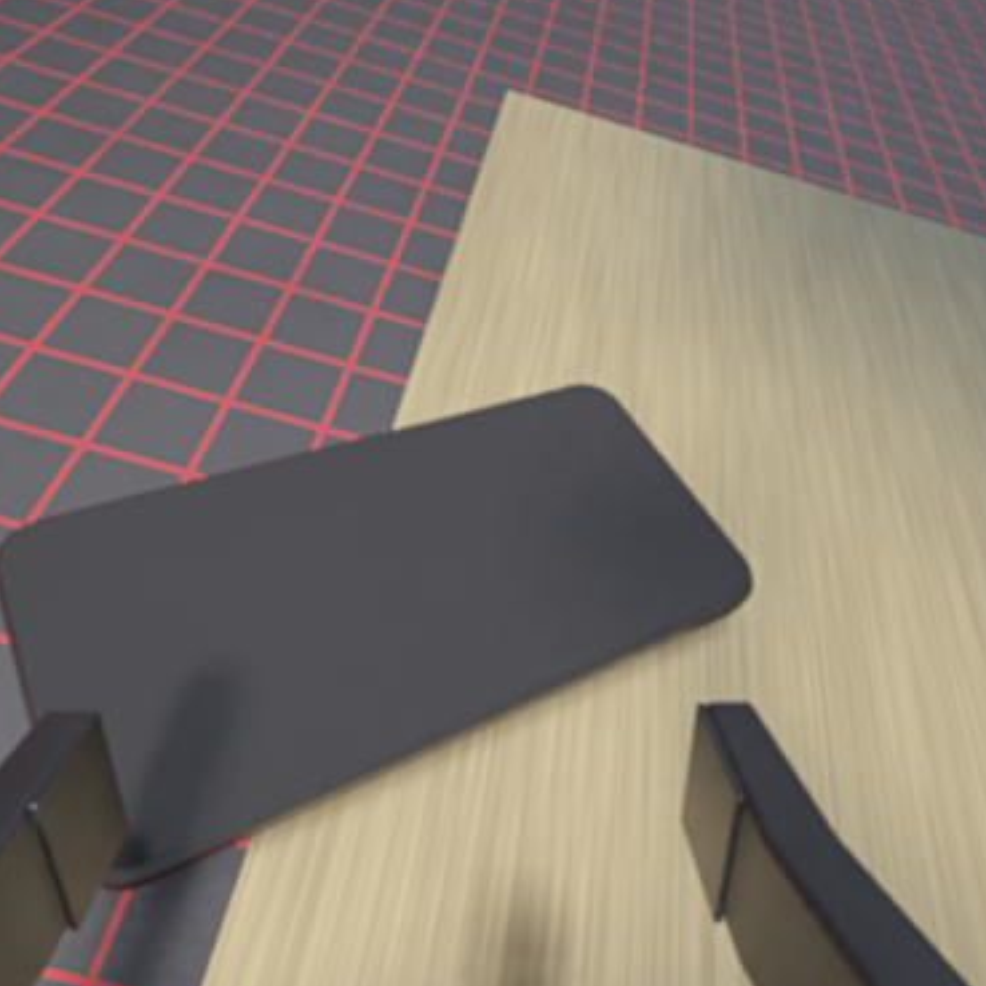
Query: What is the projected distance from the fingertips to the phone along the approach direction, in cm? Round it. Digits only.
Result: 5
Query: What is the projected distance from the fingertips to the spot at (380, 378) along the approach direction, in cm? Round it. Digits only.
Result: 12
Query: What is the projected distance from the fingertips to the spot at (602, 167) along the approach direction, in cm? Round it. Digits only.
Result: 25
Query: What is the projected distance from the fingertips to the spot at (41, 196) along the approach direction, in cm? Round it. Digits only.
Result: 16
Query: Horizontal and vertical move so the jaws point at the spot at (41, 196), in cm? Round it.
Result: left by 11, up by 7
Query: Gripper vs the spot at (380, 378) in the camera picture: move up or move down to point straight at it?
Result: up
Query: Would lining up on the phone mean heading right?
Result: No
